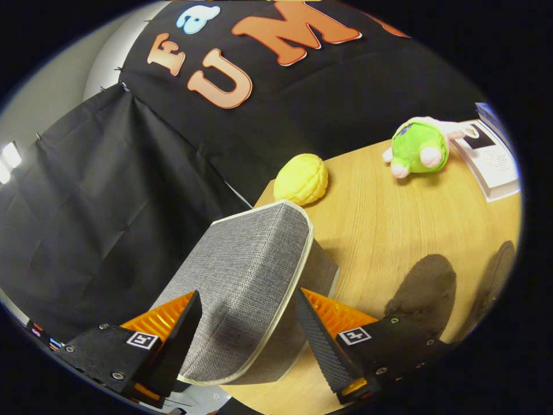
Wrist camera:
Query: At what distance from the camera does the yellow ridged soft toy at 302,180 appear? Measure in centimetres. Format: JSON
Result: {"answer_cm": 45.7}
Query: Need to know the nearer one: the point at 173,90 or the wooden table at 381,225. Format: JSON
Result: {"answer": "wooden table at 381,225"}
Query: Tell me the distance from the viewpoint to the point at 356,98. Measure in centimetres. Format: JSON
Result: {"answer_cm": 46.5}
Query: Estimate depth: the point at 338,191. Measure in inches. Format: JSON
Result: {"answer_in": 18.5}
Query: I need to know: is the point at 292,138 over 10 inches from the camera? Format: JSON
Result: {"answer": true}
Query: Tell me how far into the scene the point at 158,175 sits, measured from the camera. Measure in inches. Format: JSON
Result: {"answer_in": 32.8}
